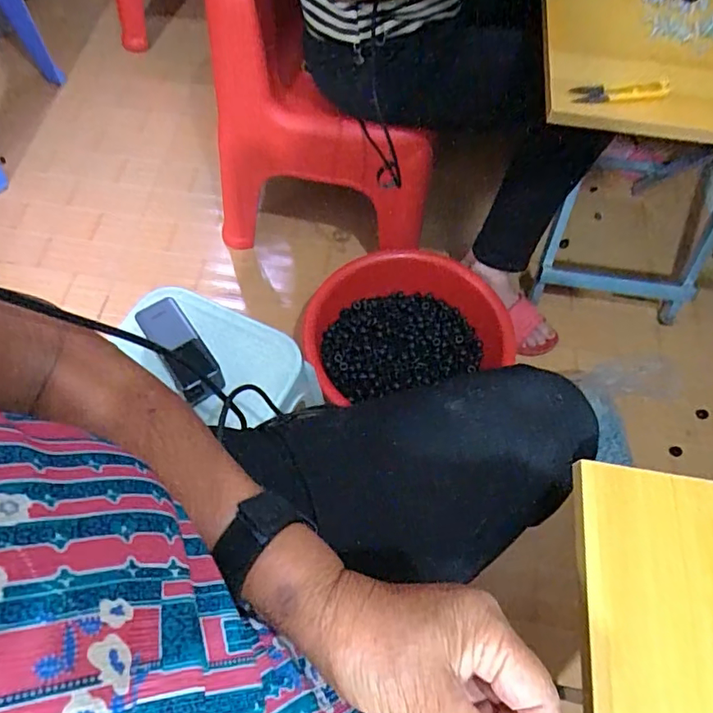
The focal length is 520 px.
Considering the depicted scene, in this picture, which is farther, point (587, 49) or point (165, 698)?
point (587, 49)

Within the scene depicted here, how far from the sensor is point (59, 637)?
0.143 metres

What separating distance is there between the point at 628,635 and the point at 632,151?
44.69 inches

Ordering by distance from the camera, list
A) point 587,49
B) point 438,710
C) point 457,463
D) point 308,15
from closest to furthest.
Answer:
point 438,710
point 457,463
point 587,49
point 308,15

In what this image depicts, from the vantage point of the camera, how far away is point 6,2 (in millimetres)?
1054

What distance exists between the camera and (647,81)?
0.604 meters

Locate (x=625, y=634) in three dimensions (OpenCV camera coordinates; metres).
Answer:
(0.174, 0.182, 0.339)

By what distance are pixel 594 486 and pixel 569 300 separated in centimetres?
78.3

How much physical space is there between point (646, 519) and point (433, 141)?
0.719m

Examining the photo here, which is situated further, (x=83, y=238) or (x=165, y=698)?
(x=83, y=238)

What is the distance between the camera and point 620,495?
0.379 metres

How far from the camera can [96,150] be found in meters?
1.223

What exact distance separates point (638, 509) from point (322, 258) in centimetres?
85.1

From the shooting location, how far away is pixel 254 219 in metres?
1.084

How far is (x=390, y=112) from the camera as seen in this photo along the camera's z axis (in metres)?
0.956

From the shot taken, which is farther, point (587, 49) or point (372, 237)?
point (372, 237)

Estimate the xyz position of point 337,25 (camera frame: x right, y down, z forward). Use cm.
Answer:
(-2.9, -45.1, 73.7)

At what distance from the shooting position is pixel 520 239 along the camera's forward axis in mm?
992

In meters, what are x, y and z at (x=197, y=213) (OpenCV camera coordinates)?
(-0.350, -0.306, 1.133)

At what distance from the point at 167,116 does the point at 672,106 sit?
113.2 cm

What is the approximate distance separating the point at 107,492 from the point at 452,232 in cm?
98.2

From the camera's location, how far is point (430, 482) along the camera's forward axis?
0.405 metres

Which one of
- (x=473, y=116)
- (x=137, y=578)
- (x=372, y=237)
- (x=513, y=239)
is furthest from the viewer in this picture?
(x=372, y=237)
